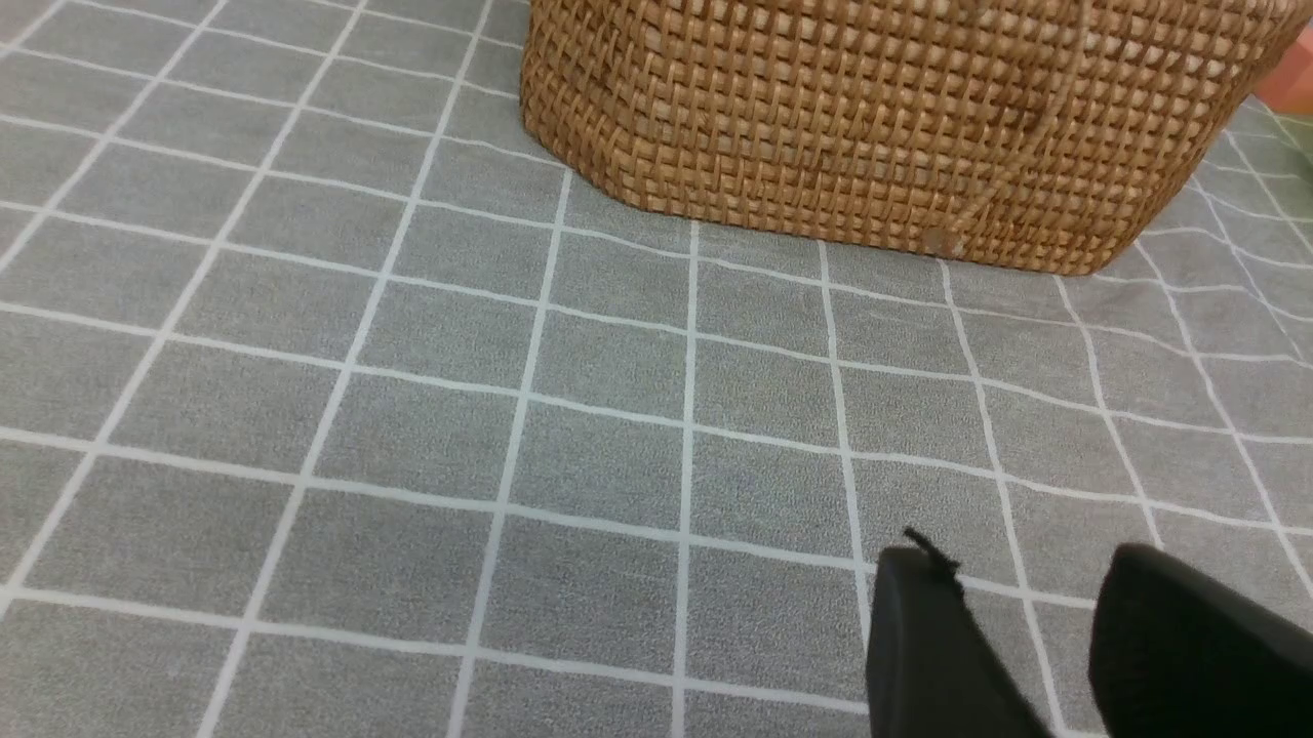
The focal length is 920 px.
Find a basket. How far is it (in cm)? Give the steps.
Location: (982, 131)
Opposite edges: (534, 136), (1214, 136)
Size in pixels = 1214 - 534 = 680 px
Physical size ~ 24.1 cm
Distance from the camera = focal length * physical size / size in pixels = 920 * 24.1 / 680 = 32.6 cm
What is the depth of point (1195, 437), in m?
0.317
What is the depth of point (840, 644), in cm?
23.1
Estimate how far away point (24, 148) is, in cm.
28.7
